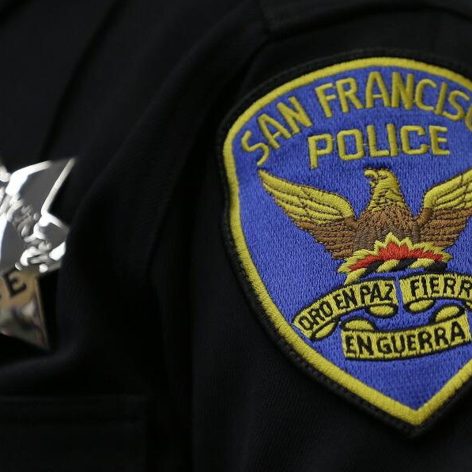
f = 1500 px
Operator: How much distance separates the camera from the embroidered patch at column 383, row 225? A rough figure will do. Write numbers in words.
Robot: seventeen inches
